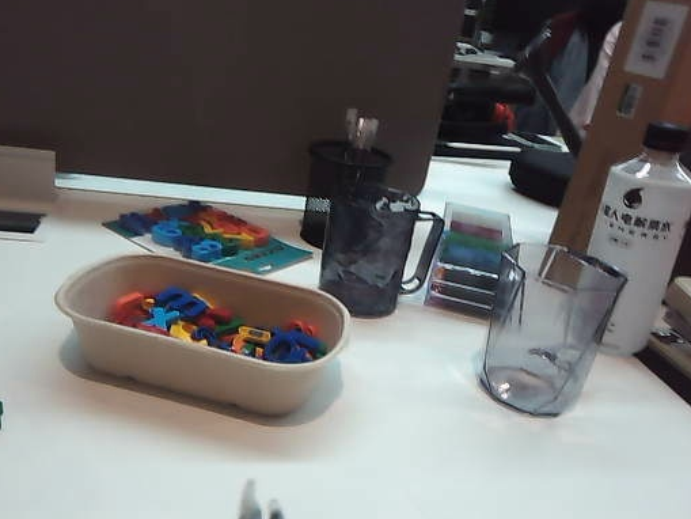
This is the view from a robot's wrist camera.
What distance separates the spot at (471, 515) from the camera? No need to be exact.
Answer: 34 centimeters
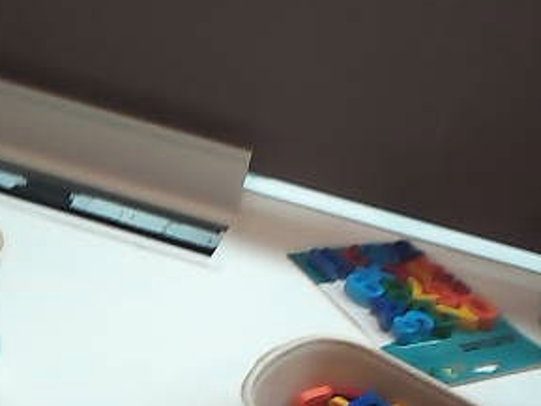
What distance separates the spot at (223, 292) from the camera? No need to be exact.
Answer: 61 centimeters
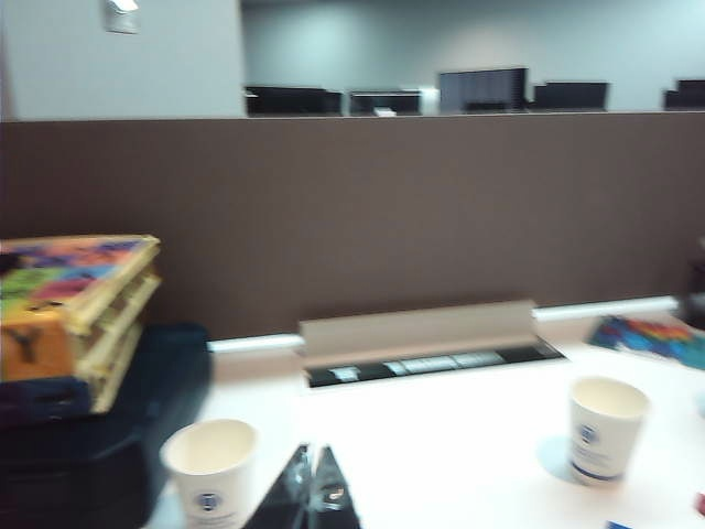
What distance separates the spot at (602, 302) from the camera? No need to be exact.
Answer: 87 centimeters
